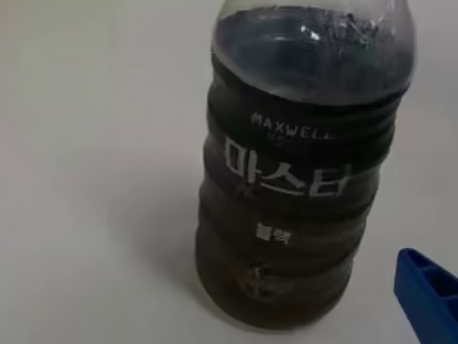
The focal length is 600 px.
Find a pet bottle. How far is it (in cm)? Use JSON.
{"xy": [305, 131], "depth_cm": 18.9}
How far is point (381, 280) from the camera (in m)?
0.275
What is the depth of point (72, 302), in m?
0.260
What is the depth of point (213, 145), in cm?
22.1
